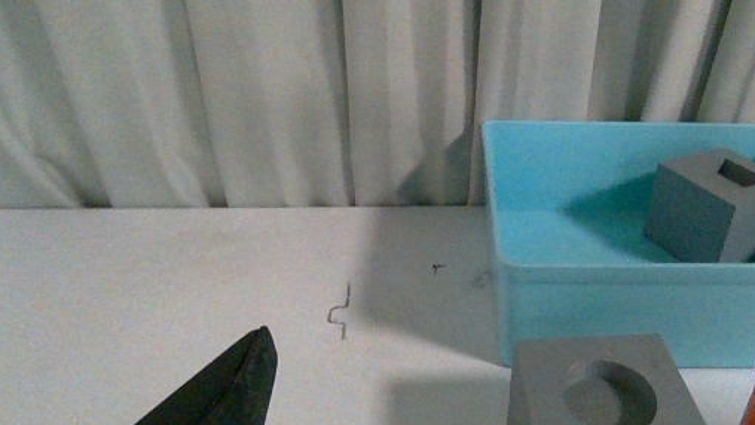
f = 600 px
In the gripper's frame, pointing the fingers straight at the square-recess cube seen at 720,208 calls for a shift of 21.8 cm to the right and 17.6 cm down.
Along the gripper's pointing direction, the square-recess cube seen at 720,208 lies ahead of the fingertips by 35.1 cm.
